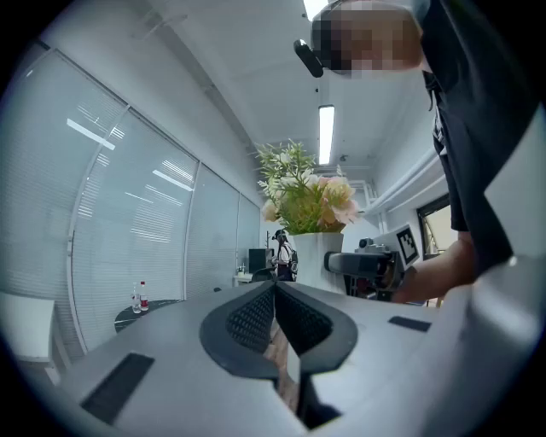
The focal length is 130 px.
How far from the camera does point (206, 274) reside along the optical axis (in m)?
1.529

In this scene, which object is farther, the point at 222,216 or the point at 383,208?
the point at 383,208

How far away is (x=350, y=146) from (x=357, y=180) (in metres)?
0.877

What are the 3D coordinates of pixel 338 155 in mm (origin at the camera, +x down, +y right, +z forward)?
(-1498, 1556, 2703)

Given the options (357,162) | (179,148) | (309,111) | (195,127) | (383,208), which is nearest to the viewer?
(179,148)

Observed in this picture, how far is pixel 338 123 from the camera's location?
1880mm

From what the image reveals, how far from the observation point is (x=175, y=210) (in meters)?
1.195

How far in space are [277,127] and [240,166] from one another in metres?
1.091

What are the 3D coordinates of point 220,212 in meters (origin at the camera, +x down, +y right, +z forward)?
(-0.086, -0.823, 1.933)

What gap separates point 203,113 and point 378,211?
392.8 centimetres

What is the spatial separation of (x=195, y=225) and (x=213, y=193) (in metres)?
0.589

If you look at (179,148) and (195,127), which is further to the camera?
(195,127)

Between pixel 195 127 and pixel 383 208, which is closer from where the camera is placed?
pixel 195 127

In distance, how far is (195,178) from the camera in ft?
4.824

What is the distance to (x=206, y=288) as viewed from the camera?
148.4 centimetres

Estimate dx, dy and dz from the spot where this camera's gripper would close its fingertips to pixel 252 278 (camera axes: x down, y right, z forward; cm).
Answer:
(52.4, -20.0, 104.6)

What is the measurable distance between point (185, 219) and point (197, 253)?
445mm

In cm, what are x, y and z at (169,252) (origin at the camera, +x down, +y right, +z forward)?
(34.6, -105.7, 108.4)

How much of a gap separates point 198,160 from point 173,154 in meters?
0.372

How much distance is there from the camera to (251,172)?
3082 mm

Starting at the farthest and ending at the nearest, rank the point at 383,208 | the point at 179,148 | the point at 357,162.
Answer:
the point at 357,162
the point at 383,208
the point at 179,148

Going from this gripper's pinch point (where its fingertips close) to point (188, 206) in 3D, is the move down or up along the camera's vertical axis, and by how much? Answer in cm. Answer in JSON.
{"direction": "up", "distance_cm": 19.9}

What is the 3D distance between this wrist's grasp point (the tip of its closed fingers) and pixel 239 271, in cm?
229.8

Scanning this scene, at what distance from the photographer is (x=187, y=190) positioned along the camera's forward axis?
1356 mm

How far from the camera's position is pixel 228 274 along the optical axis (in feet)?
6.426

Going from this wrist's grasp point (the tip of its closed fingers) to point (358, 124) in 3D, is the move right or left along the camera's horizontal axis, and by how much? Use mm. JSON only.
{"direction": "right", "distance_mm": 1600}

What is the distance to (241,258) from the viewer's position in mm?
2416
